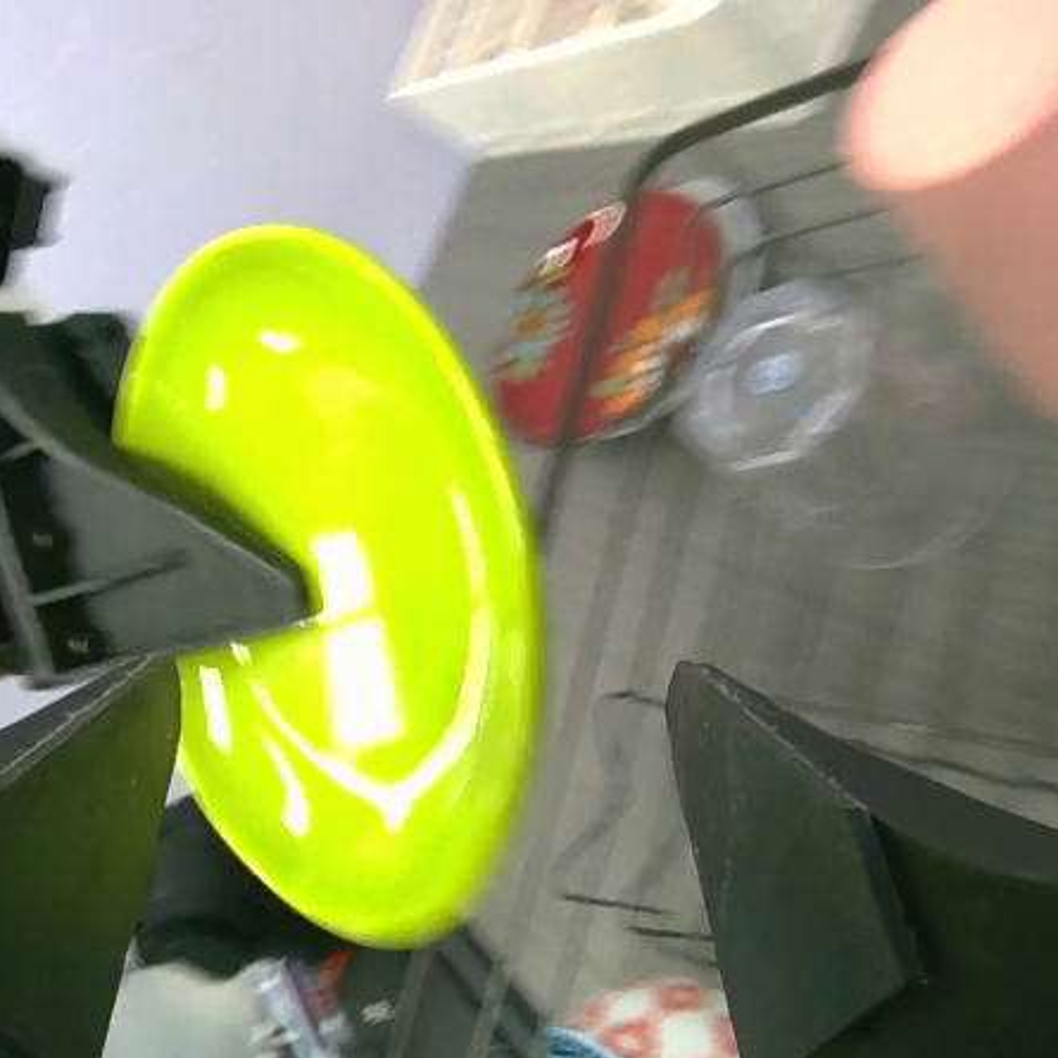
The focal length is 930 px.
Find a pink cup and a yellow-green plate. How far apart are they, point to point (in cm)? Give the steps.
Pink cup: at (1021, 129), depth ≈ 21.3 cm
Yellow-green plate: at (355, 750), depth ≈ 20.9 cm
Difference in the image plane ≈ 20.9 cm
Depth difference = 21.3 − 20.9 = 0.4 cm
Distance = √(difference in the image plane² + depth difference²) = √(20.9² + 0.4²) = 20.9 cm
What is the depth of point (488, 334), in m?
0.652
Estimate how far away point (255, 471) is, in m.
0.215
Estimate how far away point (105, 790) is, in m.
0.117
